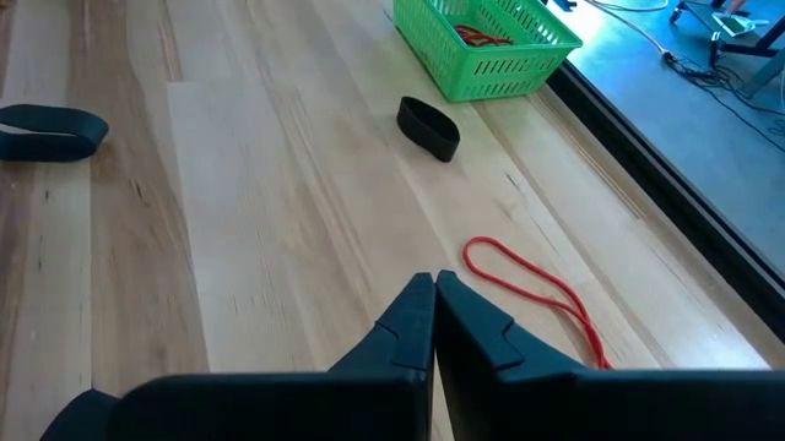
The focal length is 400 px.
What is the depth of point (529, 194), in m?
0.281
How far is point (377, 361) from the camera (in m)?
0.060
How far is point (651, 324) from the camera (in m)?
0.236
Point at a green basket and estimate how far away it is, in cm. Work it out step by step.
Pixel: (492, 71)
Edge pixels: (413, 50), (570, 50)
Size in pixels = 570 − 413 = 157 px
Actual size ≈ 12.8 cm
Depth = focal length × actual size ÷ size in pixels = 400 × 12.8 ÷ 157 = 32.6 cm
